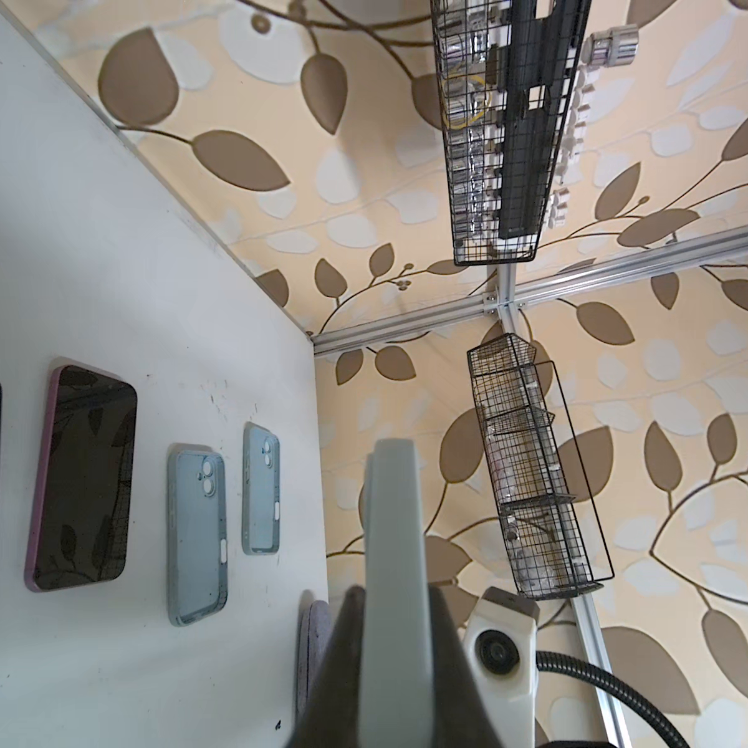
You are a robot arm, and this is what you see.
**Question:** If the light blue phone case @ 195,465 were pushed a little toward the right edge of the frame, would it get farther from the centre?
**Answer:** no

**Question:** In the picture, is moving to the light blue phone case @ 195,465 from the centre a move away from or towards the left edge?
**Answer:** towards

